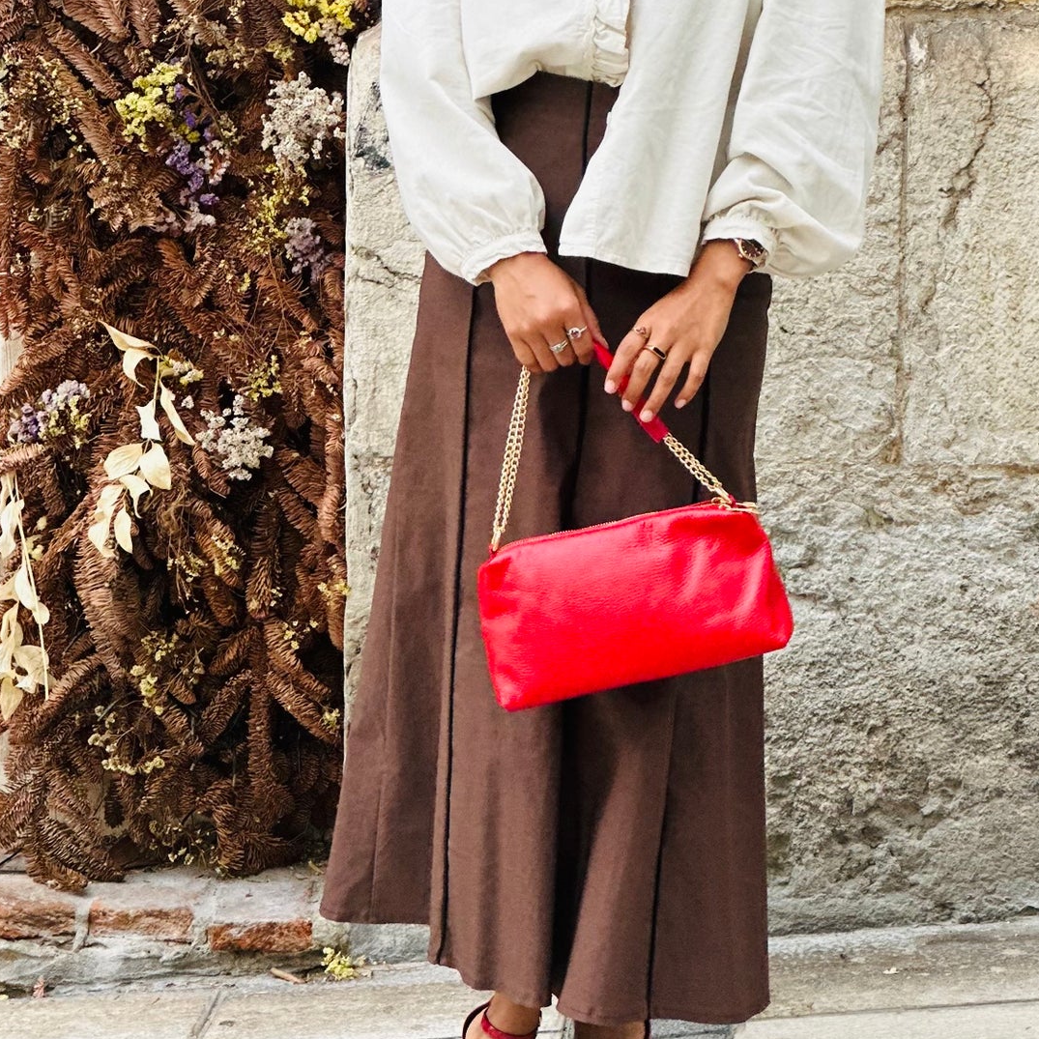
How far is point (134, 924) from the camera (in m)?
3.527
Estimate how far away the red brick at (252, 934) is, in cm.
346.5
